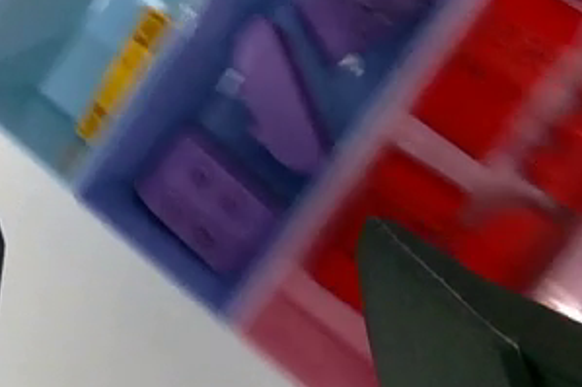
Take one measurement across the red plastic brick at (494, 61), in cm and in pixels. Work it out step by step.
Physical size ≈ 2.9 cm
Edges: (463, 39), (531, 88)
Apparent size = sqrt((531 - 463)^2 + (88 - 39)^2) = 84 px
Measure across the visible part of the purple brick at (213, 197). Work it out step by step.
Physical size ≈ 3.4 cm
Edges: (176, 236), (236, 175)
Apparent size = sqrt((236 - 176)^2 + (236 - 175)^2) = 86 px
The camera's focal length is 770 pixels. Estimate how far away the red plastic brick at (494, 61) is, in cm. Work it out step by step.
Depth = focal length * physical size / apparent size = 770 * 2.9 / 84 = 26.6 cm
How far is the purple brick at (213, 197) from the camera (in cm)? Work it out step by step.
Depth = focal length * physical size / apparent size = 770 * 3.4 / 86 = 30.4 cm
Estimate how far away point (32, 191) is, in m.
0.37
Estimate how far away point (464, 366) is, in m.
0.10
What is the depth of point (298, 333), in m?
0.28
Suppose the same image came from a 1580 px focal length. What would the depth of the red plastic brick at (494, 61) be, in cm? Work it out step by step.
Depth = focal length * physical size / apparent size = 1580 * 2.9 / 84 = 54.5 cm
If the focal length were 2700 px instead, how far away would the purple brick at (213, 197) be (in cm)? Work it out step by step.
Depth = focal length * physical size / apparent size = 2700 * 3.4 / 86 = 106.7 cm
